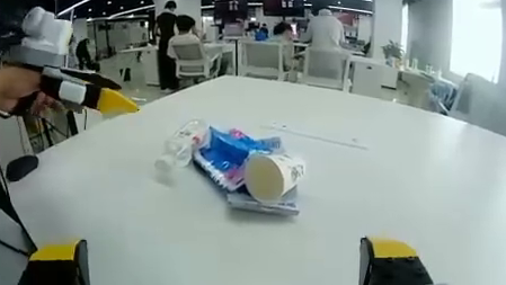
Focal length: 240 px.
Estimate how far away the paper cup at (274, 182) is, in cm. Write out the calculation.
True size ~ 6.4 cm
Opposite edges: (274, 154), (274, 201)
Apparent size = 201 - 154 = 47 px
Distance from the camera = focal length * true size / apparent size = 240 * 6.4 / 47 = 32.7 cm
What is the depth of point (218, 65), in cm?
338.4
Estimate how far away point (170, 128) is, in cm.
64.0
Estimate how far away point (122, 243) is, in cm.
28.4
